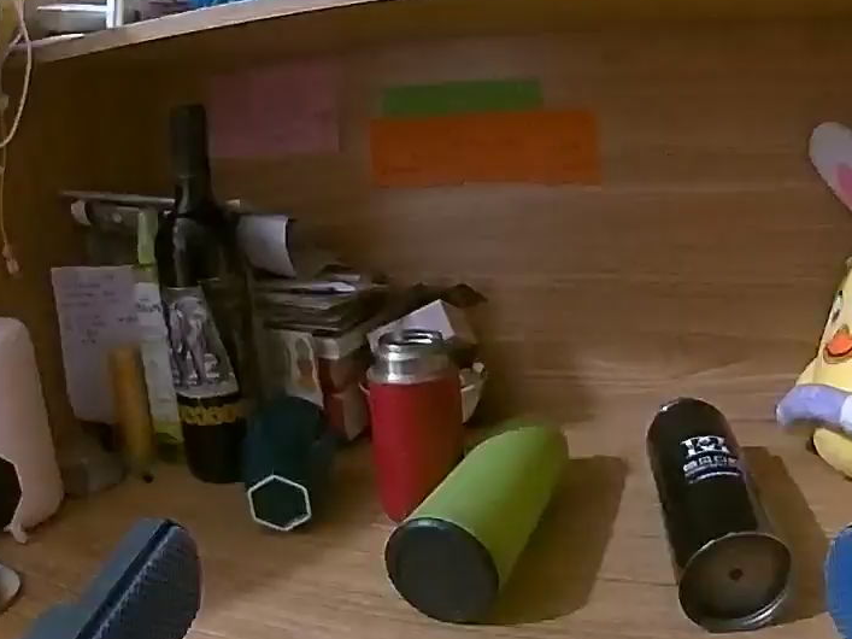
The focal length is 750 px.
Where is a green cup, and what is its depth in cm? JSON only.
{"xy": [453, 555], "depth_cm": 37.8}
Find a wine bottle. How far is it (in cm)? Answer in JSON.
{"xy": [199, 262], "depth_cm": 52.9}
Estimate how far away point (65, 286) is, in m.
0.588
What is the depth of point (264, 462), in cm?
48.6
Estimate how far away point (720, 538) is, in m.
0.356
